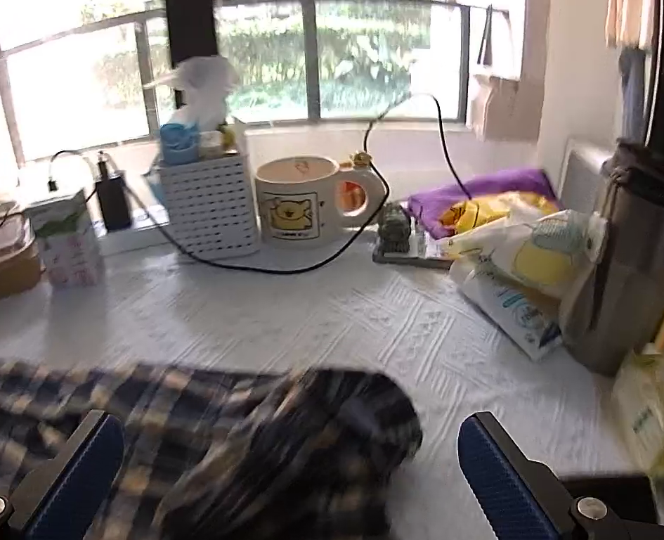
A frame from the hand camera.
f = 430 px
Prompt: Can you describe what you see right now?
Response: I see a white-covered surface by a window with a cartoon mug, a basket, some packets and a tall grey container, and dark plaid fabric lying in front between my gripper's fingers.

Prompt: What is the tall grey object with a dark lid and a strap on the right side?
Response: It looks like a tumbler or drink bottle.

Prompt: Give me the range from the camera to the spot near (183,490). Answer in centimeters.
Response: 17.3 centimeters

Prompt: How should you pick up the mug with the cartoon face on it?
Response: Grip it gently but firmly by the handle or body, keep it upright, and watch out for the cable beside it.

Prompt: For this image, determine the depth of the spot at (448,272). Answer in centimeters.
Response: 43.0 centimeters

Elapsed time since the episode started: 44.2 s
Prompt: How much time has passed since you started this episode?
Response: 44.2 seconds

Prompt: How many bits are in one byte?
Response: Eight bits

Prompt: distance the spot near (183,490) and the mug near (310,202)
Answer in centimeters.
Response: 33.4 centimeters

